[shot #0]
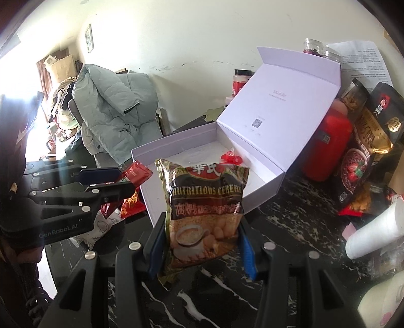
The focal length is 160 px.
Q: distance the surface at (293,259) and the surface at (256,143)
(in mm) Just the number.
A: 256
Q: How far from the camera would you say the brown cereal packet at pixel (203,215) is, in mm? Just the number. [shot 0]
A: 95
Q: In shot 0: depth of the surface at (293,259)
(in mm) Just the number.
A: 63
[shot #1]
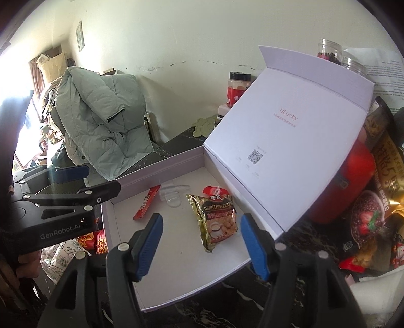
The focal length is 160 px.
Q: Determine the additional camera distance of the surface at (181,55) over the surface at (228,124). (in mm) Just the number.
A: 207
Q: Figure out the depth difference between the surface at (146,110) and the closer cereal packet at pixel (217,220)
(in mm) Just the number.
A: 658
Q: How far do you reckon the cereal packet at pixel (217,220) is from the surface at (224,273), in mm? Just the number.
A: 82
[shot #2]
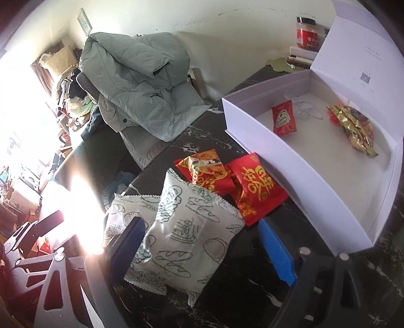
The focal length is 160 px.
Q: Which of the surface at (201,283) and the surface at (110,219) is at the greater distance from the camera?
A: surface at (110,219)
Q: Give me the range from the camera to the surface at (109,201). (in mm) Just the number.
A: 816
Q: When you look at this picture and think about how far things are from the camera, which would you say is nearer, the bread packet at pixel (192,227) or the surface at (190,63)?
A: bread packet at pixel (192,227)
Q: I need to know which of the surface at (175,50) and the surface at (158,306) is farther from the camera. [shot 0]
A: surface at (175,50)
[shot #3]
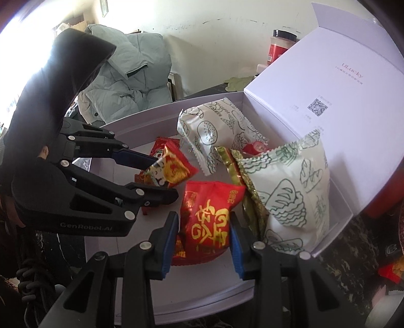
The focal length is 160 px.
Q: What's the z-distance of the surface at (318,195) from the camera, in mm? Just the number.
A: 80
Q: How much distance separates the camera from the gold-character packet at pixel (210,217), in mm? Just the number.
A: 101
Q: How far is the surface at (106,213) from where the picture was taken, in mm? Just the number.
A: 77
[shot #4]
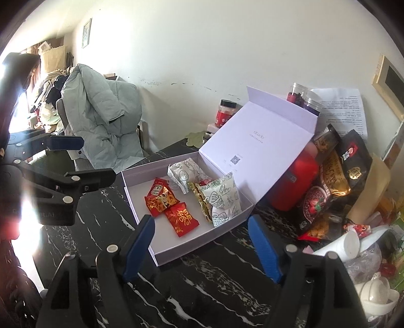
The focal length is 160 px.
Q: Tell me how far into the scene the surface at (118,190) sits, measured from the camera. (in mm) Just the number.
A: 362
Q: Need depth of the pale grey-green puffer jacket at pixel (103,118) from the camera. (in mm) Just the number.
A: 674
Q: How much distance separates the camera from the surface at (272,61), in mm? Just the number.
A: 413
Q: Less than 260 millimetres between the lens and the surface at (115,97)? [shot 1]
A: nope
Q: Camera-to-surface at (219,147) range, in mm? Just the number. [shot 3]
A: 147
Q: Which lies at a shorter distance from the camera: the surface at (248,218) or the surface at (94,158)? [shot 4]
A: surface at (248,218)
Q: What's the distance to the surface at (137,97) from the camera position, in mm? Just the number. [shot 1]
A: 725
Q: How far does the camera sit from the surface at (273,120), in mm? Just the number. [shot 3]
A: 179
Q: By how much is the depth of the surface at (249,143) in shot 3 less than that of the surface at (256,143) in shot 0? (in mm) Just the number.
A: 116
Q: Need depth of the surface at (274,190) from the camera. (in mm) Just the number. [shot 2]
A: 141
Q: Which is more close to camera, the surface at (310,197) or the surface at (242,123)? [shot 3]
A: surface at (310,197)
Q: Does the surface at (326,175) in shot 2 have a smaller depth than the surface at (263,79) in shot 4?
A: yep
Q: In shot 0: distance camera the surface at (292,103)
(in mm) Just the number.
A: 261
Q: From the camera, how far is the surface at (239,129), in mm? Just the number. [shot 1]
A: 269
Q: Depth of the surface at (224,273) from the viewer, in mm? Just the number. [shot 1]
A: 184
